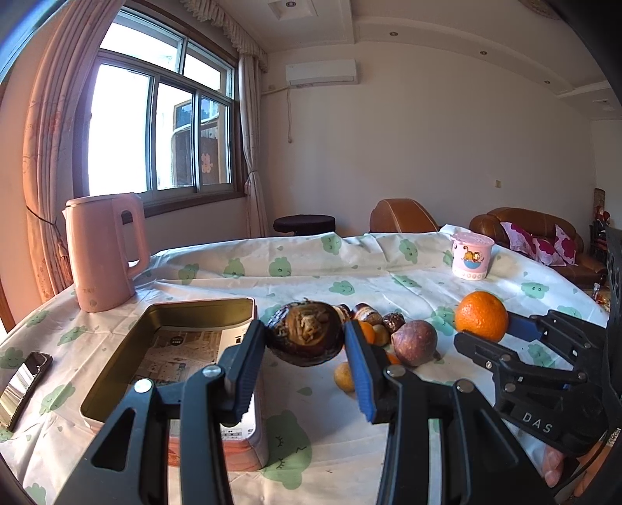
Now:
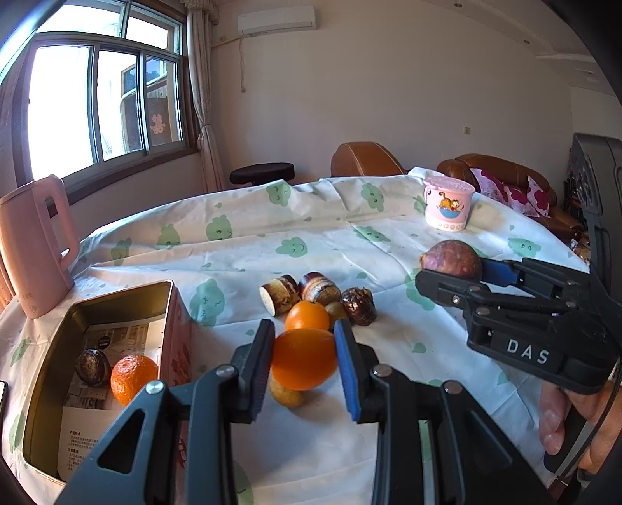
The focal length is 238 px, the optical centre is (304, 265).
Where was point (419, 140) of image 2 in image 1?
[452, 196]
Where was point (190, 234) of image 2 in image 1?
[254, 269]
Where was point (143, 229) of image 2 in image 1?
[211, 258]
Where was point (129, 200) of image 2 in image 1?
[177, 231]
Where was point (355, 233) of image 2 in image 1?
[393, 280]
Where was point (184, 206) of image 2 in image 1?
[249, 244]
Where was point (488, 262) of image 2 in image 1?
moved
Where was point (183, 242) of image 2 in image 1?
[248, 275]
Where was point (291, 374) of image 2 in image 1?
hidden
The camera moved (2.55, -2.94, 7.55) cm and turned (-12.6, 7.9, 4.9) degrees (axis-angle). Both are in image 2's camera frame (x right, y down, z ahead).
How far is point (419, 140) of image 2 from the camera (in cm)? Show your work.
Match in image 1: (452, 196)
Lens distortion: too large to triangulate
Estimated depth: about 207.7 cm
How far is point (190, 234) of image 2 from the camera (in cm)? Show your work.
Match in image 1: (254, 269)
Lens distortion: too large to triangulate
Estimated depth: about 35.9 cm
